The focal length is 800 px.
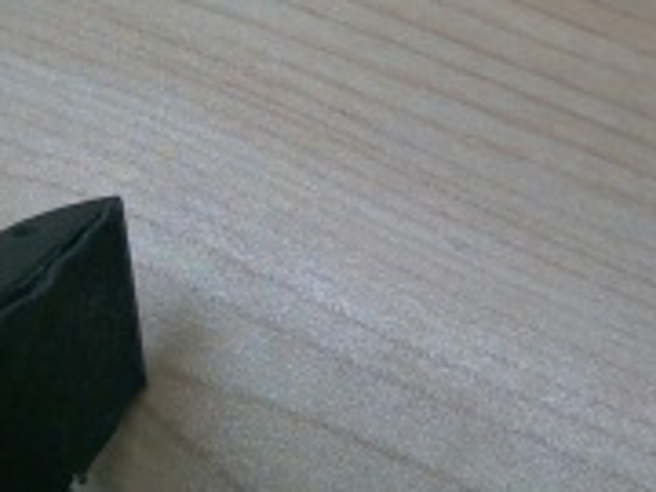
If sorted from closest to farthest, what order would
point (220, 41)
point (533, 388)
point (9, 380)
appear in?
point (9, 380), point (533, 388), point (220, 41)

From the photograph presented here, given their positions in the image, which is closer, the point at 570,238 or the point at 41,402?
the point at 41,402

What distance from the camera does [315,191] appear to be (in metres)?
0.108

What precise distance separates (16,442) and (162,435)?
3.1 centimetres

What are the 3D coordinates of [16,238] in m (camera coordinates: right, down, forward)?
(-0.028, -0.001, 0.077)

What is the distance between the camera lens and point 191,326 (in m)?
0.103

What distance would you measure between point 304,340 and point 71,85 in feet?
0.172

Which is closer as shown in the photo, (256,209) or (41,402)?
(41,402)

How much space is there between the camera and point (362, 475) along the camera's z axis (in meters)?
0.093

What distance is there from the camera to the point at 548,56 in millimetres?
110

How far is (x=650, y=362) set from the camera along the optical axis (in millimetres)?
92

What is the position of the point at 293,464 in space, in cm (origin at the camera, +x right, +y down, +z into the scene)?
(-0.3, 2.5, 9.5)

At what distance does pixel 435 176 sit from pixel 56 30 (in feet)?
0.204

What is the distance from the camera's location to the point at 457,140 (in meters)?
0.108

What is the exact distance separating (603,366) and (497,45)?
0.049m

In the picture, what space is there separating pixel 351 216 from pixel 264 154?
0.016 metres

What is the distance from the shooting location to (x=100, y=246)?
0.080 metres

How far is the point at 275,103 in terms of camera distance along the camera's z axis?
0.114 meters

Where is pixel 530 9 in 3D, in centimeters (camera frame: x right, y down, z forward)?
(3.0, -3.6, 11.4)

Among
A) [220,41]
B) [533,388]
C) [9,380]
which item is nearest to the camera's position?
[9,380]

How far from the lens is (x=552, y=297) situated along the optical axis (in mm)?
97

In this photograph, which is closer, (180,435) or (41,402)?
(41,402)
